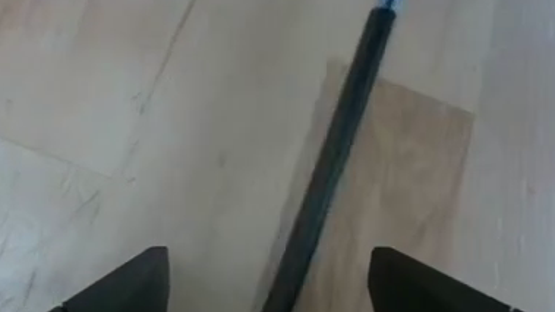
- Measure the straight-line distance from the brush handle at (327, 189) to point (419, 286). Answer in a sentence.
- A string stretched from the brush handle at (327, 189) to point (419, 286) would measure 47mm.
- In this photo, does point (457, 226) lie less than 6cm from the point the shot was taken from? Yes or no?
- No
